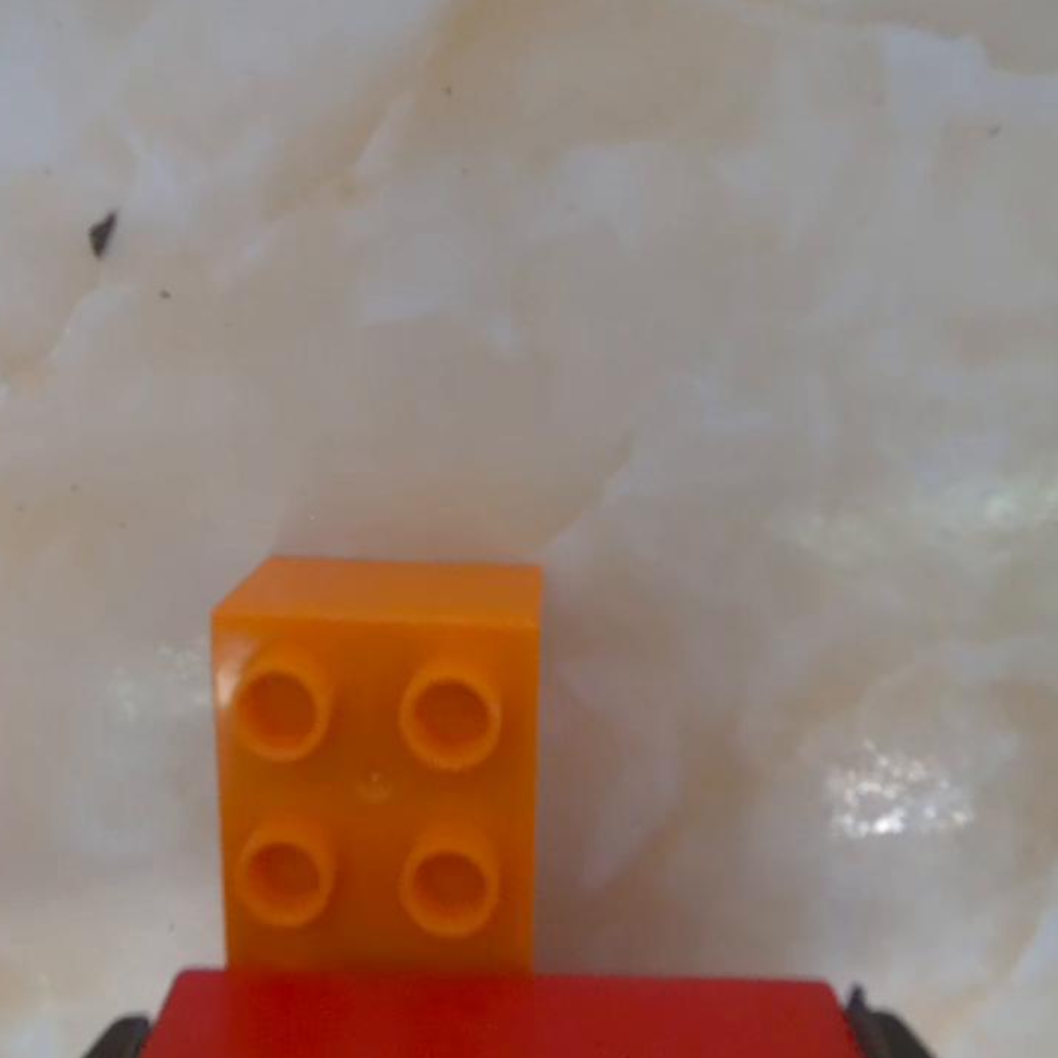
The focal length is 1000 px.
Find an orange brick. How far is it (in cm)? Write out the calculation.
Position in the image: (371, 656)
Opposite edges: (219, 762), (536, 769)
Span in pixels = √((536 − 219)² + (769 − 762)²) = 317 px
True span ≈ 2.8 cm
Depth = focal length × true span / span in pixels = 1000 × 2.8 / 317 = 8.8 cm
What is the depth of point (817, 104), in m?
0.10
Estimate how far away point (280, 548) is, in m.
0.11
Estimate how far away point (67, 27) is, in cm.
10.6
